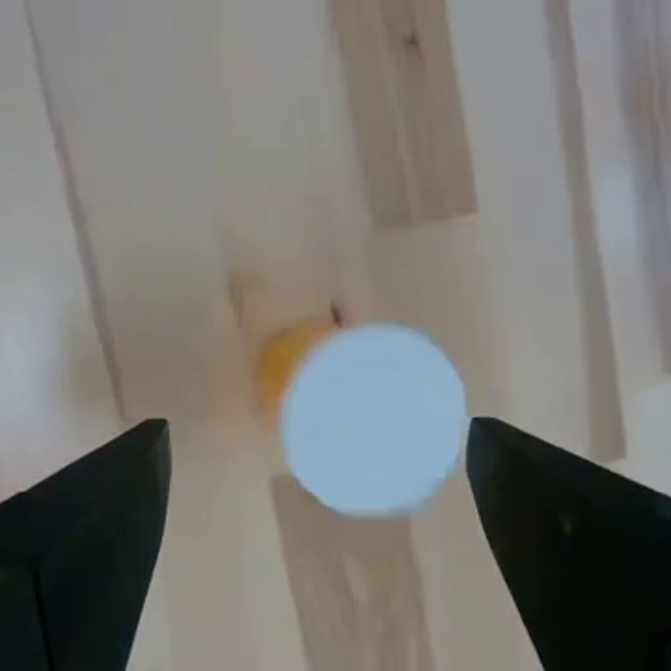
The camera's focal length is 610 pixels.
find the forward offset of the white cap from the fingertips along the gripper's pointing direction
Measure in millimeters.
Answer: 29
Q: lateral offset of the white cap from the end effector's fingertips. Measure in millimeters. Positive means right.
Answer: +15
